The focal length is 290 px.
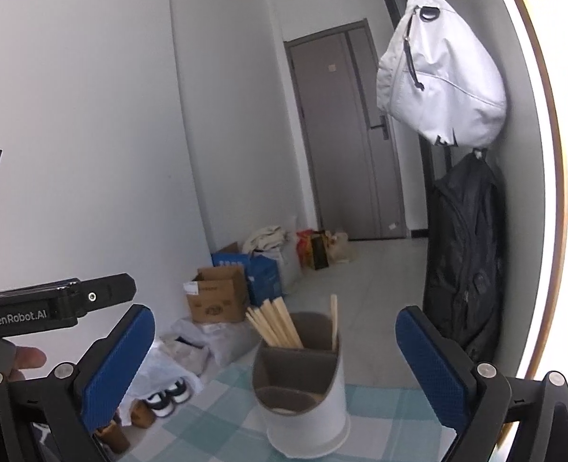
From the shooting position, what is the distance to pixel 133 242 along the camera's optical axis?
113.9 cm

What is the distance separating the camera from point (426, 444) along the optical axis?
0.873 feet

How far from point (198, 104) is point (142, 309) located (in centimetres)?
169.0

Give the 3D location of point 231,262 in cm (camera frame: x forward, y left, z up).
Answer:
(153.2, 28.3, -17.1)

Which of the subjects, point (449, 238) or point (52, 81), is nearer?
point (449, 238)

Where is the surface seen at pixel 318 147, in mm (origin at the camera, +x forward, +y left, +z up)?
(2643, -324, 784)

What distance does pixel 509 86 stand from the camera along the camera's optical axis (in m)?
0.280

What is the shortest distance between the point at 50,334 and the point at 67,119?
32.23 inches

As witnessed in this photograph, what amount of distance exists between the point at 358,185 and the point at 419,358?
260.4 cm

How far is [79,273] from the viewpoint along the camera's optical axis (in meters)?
0.898

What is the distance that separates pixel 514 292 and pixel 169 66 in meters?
1.685

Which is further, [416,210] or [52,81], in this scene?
[416,210]

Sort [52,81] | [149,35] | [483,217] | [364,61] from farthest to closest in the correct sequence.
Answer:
1. [364,61]
2. [149,35]
3. [52,81]
4. [483,217]

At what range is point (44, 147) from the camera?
2.517 ft

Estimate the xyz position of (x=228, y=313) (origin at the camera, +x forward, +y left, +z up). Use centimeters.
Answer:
(128.9, 25.4, -38.1)

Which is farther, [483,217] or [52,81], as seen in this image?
[52,81]

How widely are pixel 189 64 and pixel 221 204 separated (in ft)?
2.911

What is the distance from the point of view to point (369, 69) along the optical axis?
2191 mm

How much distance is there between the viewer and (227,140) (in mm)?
1785

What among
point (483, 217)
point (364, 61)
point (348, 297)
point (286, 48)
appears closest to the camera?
point (483, 217)

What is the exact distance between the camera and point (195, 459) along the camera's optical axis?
0.301 meters

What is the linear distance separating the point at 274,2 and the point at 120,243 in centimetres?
280.1

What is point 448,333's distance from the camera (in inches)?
18.71
